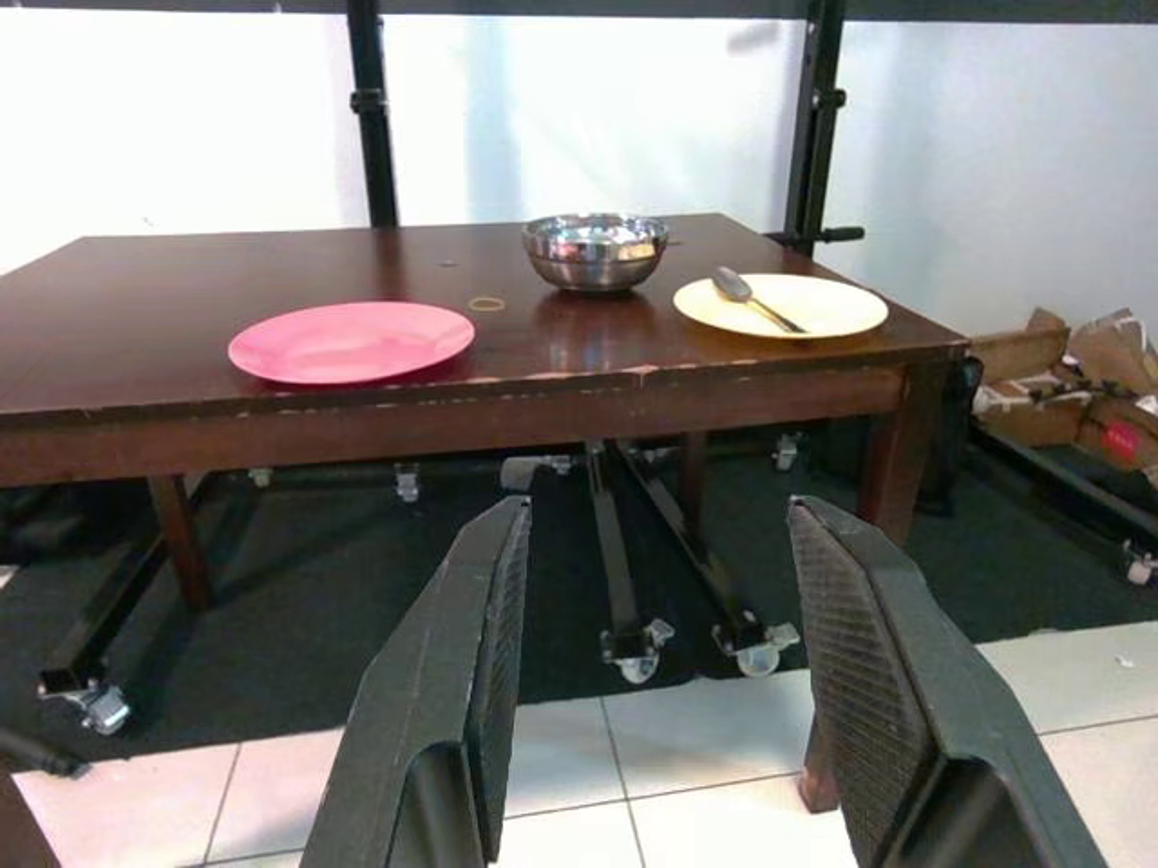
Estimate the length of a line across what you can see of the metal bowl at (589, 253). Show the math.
Real size ≈ 13.8 cm
Edges: (529, 253), (661, 253)
Apparent size = 661 − 529 = 132 px
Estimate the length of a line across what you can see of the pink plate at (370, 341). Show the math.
Real size ≈ 19.6 cm
Edges: (228, 348), (472, 337)
Apparent size = √((472 − 228)² + (348 − 337)²) = 244 px
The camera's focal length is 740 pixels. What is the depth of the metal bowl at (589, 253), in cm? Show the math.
Depth = focal length × real size ÷ apparent size = 740 × 13.8 ÷ 132 = 77.4 cm
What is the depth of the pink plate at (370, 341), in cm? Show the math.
Depth = focal length × real size ÷ apparent size = 740 × 19.6 ÷ 244 = 59.4 cm
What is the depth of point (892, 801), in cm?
7.2
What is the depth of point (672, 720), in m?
1.036
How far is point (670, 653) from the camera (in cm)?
114.0
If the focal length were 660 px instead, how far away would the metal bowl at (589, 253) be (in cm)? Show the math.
Depth = focal length × real size ÷ apparent size = 660 × 13.8 ÷ 132 = 69.0 cm
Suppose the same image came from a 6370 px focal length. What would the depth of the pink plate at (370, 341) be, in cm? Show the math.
Depth = focal length × real size ÷ apparent size = 6370 × 19.6 ÷ 244 = 511.7 cm
